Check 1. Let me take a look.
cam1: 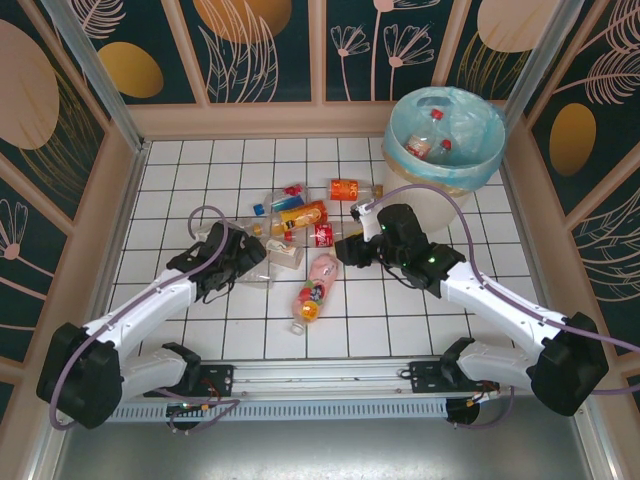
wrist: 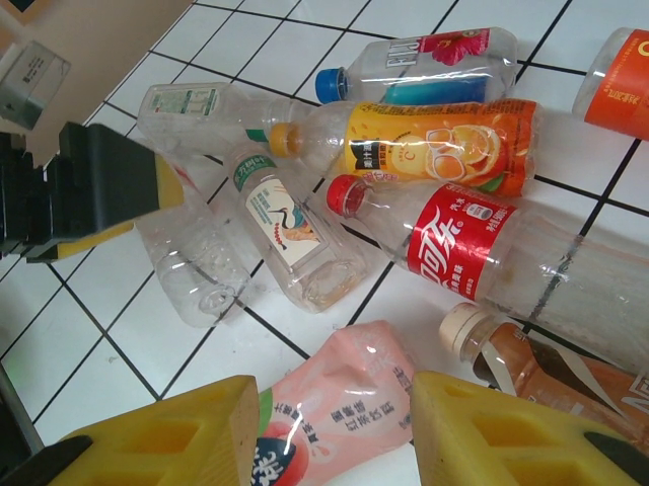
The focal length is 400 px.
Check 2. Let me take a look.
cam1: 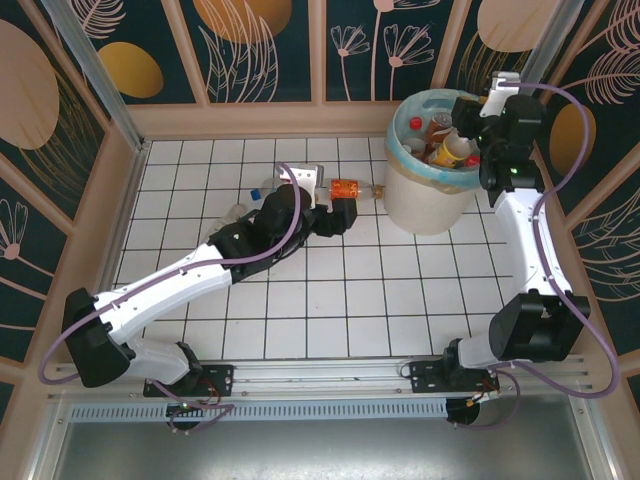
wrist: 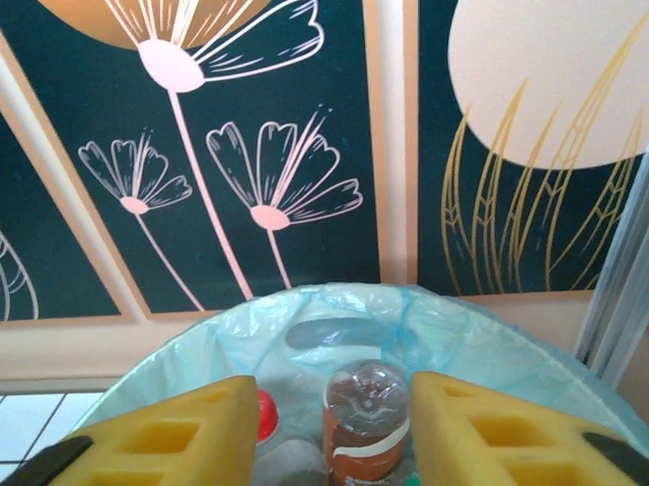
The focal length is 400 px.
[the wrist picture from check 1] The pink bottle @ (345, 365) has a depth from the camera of 22.0 cm.
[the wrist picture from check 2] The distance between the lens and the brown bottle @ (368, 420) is 24.2 cm.
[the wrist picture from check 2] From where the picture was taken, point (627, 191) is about 39.4 cm away.
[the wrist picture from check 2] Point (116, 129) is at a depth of 38.5 cm.
